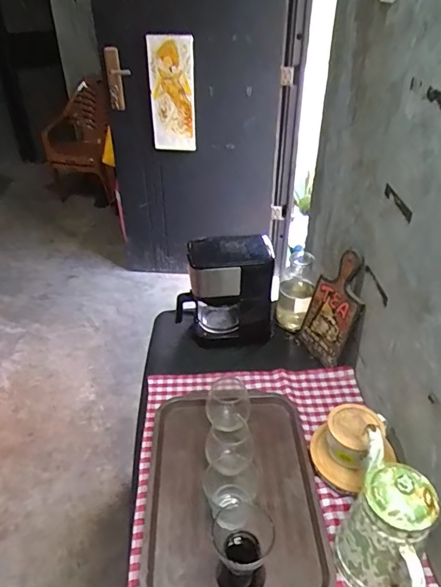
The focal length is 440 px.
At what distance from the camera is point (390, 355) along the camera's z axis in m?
0.830

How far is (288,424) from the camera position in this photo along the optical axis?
0.913 m

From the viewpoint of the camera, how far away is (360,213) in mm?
954

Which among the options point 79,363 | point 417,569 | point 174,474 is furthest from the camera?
point 79,363

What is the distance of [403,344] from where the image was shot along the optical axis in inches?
30.93

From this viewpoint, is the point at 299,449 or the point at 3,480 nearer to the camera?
the point at 299,449

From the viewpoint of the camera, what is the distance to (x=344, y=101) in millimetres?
1025

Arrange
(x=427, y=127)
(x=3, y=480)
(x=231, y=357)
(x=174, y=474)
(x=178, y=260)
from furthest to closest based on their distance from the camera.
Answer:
(x=178, y=260), (x=3, y=480), (x=231, y=357), (x=174, y=474), (x=427, y=127)

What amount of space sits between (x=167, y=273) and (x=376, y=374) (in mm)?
1653

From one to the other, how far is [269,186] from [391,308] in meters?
1.518

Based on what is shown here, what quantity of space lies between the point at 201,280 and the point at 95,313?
1.321 meters

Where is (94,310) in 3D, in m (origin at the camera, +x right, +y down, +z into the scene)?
(-0.629, 0.085, 2.188)

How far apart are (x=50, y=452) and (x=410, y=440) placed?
129.1 centimetres

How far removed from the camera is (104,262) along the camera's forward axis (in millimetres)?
2449

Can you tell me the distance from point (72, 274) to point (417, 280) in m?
2.026

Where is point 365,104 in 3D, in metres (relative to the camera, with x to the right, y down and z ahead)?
(0.306, -0.398, 0.921)

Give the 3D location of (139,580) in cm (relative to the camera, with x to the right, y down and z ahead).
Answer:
(-12.7, 44.9, 68.4)

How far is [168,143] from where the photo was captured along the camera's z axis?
2.185m

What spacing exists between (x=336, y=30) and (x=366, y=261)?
0.592 metres

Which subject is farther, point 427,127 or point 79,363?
point 79,363

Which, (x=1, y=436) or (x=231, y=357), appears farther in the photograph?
(x=1, y=436)

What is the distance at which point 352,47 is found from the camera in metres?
0.958

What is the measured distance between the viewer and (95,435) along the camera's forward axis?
5.406 ft
